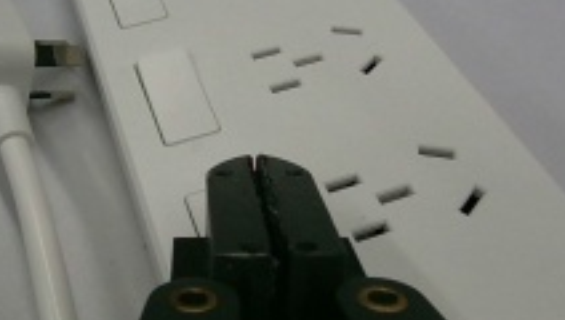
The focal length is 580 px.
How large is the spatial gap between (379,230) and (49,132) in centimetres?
9.8

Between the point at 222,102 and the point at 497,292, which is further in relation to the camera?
the point at 222,102

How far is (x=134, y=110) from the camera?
5.35 inches

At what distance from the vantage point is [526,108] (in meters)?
0.177

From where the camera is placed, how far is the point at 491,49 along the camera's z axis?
0.629ft

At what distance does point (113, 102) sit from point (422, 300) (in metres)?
0.094

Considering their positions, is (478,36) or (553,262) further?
(478,36)

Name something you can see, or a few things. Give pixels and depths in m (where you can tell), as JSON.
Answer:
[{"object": "white power strip", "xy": [334, 76], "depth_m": 0.146}, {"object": "cord", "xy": [41, 236]}]

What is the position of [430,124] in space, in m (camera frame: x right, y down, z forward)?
(0.033, -0.008, 0.138)

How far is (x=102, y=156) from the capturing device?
0.516 ft

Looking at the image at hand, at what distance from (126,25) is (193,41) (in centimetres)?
2.0

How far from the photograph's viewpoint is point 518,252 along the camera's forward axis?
0.390 feet

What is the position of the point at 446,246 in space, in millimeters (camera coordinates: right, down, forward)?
(31, 17, 118)

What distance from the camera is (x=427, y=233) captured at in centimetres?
12.0

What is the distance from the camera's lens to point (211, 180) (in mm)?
94

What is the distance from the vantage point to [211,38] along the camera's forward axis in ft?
0.501

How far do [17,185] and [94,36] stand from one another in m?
0.049

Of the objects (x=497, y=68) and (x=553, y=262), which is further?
(x=497, y=68)
